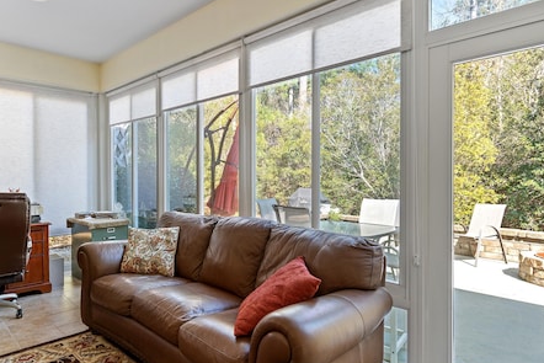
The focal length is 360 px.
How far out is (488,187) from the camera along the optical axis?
207cm

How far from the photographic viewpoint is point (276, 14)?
283 cm

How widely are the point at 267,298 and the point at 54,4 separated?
133 inches

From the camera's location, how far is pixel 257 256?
8.06ft

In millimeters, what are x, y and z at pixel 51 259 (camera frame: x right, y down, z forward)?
(-2755, 966, 4188)

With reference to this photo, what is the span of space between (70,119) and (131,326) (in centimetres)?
369

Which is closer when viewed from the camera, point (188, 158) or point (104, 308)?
point (104, 308)

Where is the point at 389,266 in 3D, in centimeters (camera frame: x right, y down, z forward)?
(74, 54, 237)

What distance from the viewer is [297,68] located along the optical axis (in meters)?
2.78

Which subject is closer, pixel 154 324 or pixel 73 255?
pixel 154 324

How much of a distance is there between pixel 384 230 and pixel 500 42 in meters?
1.20

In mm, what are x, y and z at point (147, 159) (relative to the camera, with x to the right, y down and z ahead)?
(-1632, -287, 4502)

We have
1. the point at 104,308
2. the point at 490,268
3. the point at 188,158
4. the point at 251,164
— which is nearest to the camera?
the point at 490,268

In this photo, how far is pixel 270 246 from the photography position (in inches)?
96.0

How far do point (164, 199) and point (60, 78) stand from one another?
2.32 meters

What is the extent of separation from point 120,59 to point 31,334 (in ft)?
11.5

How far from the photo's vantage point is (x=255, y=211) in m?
3.12

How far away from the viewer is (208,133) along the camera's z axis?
12.1ft

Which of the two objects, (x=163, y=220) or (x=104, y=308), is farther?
(x=163, y=220)

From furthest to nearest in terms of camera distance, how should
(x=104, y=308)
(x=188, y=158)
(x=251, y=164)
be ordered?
1. (x=188, y=158)
2. (x=251, y=164)
3. (x=104, y=308)

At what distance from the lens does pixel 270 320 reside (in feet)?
4.79

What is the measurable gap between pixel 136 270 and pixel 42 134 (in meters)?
2.98

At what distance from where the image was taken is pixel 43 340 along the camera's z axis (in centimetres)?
258
